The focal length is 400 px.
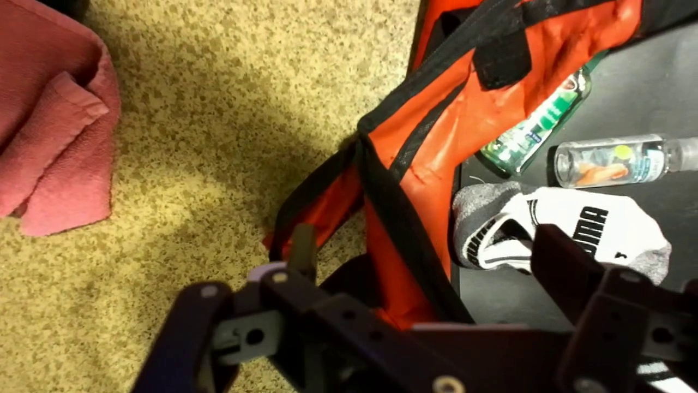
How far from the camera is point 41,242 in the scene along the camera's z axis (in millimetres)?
356

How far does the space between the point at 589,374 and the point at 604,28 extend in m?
0.23

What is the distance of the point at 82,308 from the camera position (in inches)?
14.20

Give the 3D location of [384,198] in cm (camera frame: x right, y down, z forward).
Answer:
(2.1, 0.1, 25.0)

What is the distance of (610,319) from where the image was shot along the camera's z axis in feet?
0.30

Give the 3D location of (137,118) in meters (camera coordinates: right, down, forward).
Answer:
(-0.181, -0.067, 0.339)

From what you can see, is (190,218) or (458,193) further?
(190,218)

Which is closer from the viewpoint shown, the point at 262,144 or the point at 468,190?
the point at 468,190

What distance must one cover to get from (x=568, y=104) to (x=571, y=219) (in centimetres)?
8.8

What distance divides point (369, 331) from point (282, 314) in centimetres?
3.0

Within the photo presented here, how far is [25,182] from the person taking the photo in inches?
11.86

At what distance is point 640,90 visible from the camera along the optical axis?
304mm

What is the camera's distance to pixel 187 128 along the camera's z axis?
1.109 ft

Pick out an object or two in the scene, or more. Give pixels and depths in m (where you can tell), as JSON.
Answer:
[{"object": "sock", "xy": [566, 209], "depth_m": 0.308}, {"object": "counter", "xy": [217, 136], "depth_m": 0.337}, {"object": "clear bottle", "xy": [610, 161]}, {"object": "bag", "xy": [474, 131], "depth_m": 0.288}]

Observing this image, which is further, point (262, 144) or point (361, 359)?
point (262, 144)

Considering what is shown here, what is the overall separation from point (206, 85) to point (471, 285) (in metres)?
0.28

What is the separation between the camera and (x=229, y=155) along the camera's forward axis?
1.111ft

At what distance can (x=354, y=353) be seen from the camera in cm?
8.0
